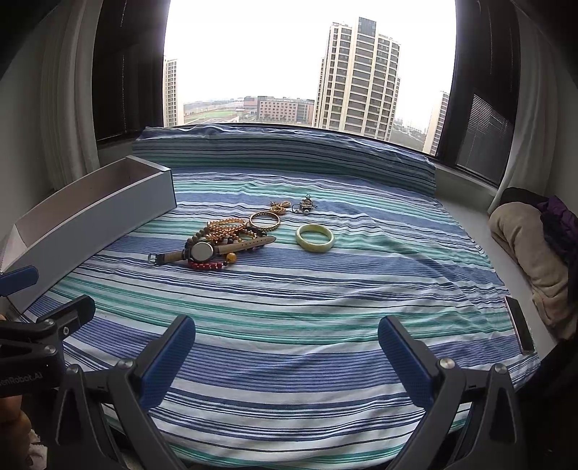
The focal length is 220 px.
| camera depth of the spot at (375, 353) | 9.7 in. |
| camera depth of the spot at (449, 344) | 9.8 in. |
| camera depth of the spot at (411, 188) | 27.5 in. |
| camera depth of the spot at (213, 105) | 27.8 in. |
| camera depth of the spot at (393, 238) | 17.0 in. |
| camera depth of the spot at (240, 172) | 25.6 in. |
